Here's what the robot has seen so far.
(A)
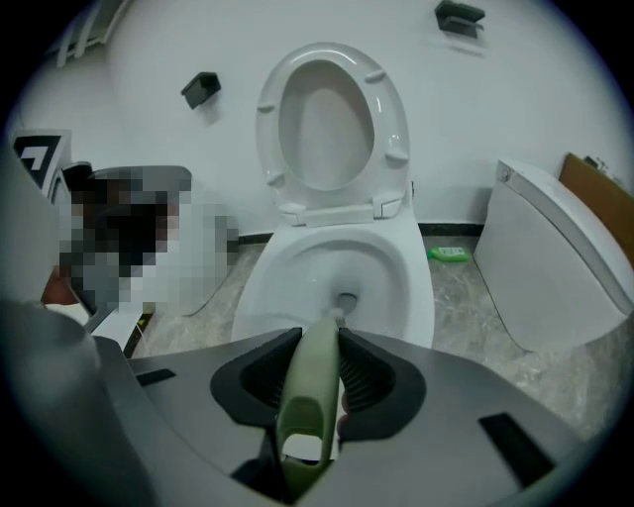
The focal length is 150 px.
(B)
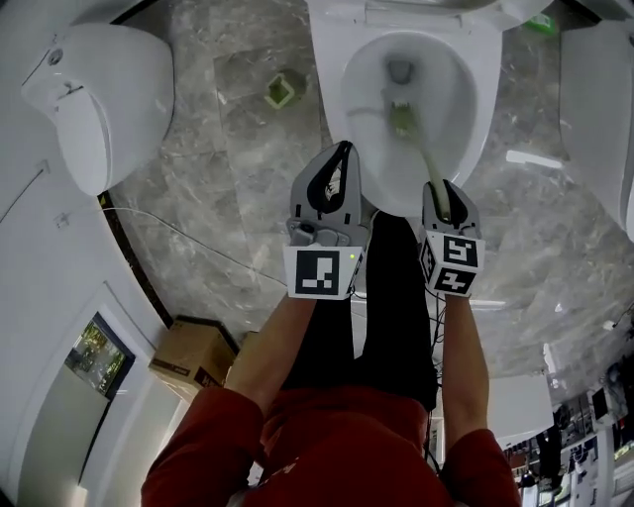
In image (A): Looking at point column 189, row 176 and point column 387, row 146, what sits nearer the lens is point column 387, row 146.
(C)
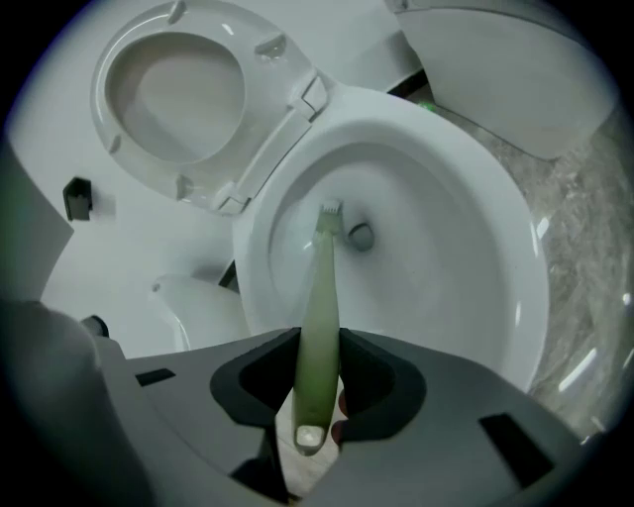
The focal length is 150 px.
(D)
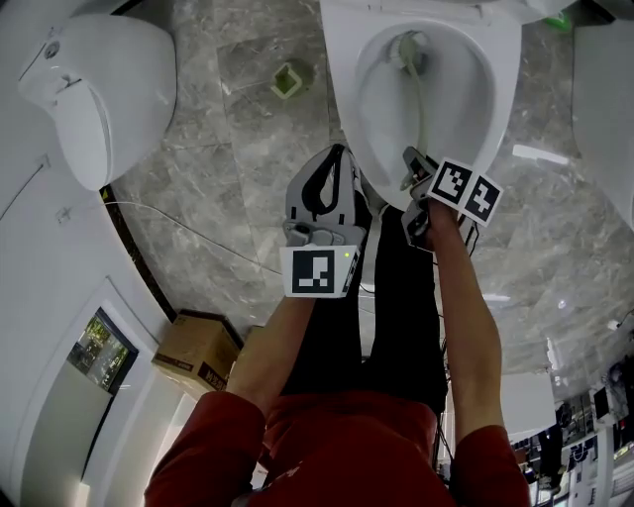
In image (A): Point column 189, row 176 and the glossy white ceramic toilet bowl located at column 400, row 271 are 129.7 cm apart.
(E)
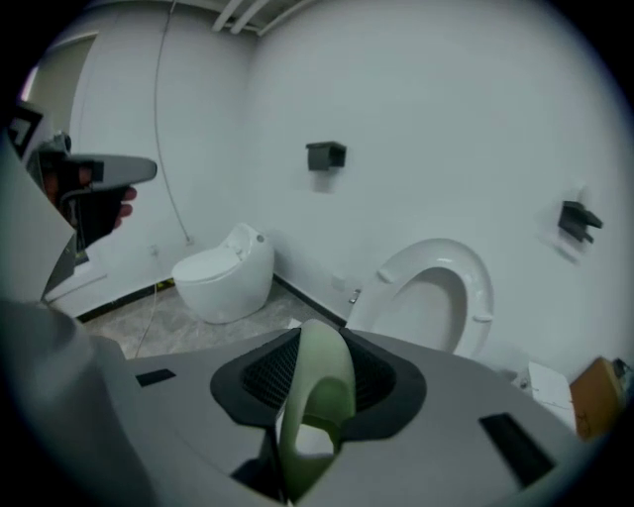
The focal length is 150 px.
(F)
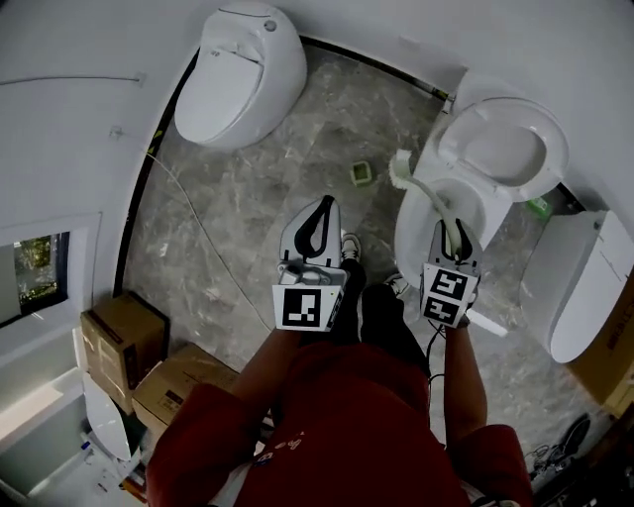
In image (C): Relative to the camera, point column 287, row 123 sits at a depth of 18.3 cm.
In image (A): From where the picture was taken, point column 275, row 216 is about 91.5 cm away.
